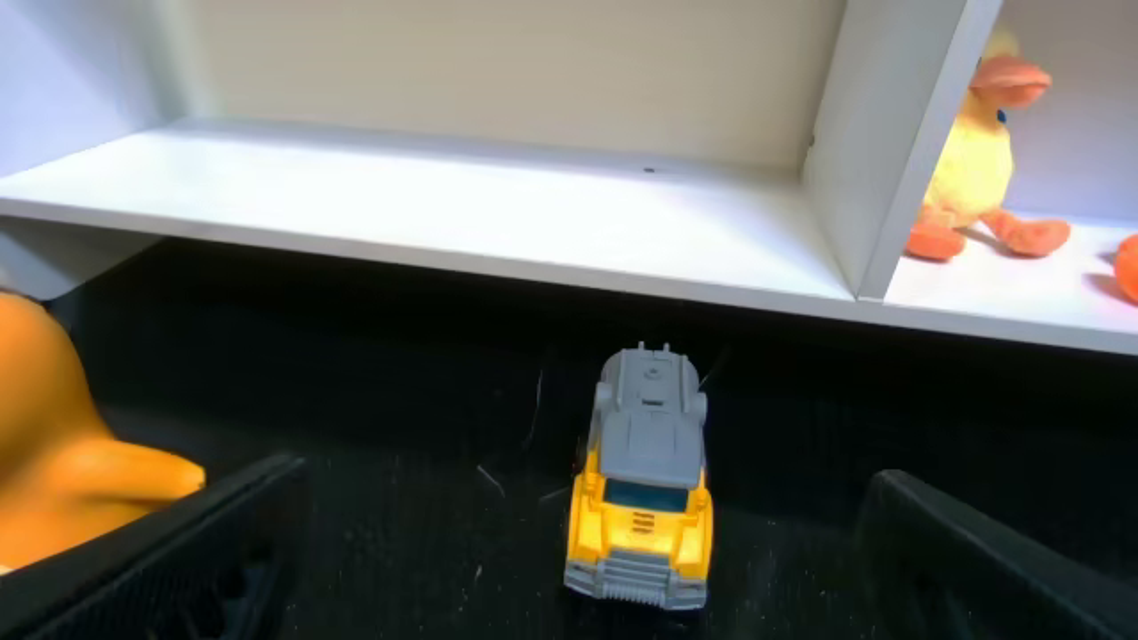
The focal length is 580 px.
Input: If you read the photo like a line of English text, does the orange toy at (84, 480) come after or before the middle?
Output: before
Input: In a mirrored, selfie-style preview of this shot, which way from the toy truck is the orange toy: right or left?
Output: right
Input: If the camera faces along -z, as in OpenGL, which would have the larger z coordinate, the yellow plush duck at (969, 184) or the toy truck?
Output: the toy truck
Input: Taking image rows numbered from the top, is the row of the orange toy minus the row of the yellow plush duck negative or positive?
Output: positive
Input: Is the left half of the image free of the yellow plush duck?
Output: yes
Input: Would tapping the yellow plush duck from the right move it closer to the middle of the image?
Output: yes
